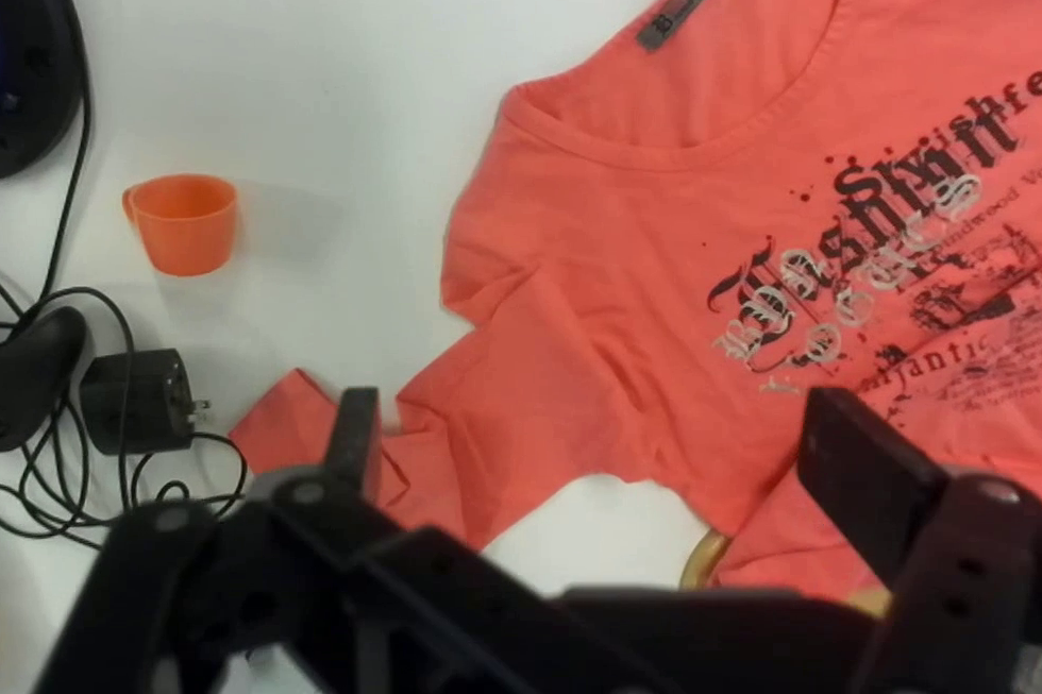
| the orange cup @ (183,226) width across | 5 cm |
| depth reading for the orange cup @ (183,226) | 41 cm |
